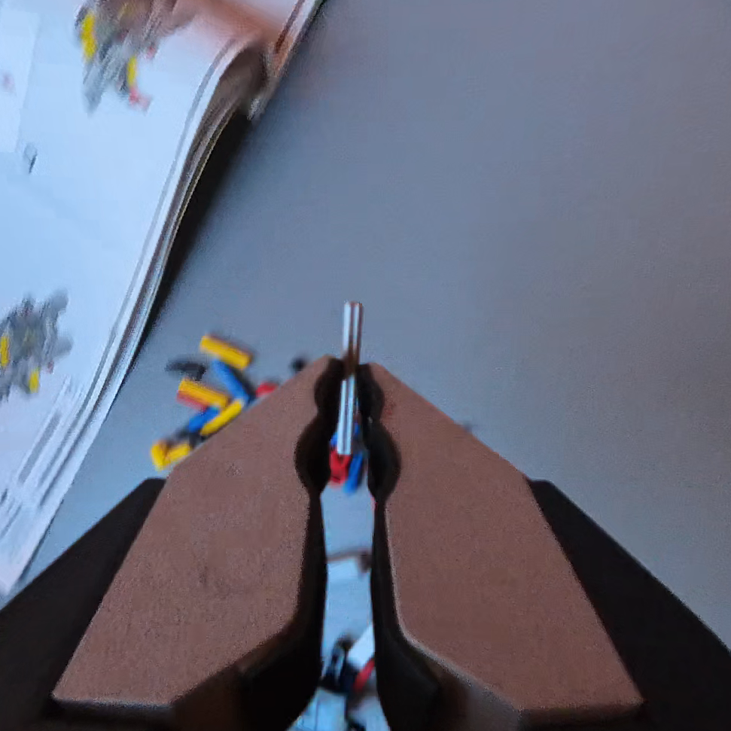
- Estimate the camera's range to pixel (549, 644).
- I'd say 6.8 cm.
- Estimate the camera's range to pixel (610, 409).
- I'd say 22.6 cm.
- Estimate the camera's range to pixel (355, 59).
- I'd say 24.9 cm.
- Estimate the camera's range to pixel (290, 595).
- I'd say 7.4 cm.
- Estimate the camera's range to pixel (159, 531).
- I'd say 8.3 cm.
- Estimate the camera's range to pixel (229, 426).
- I'd say 10.7 cm.
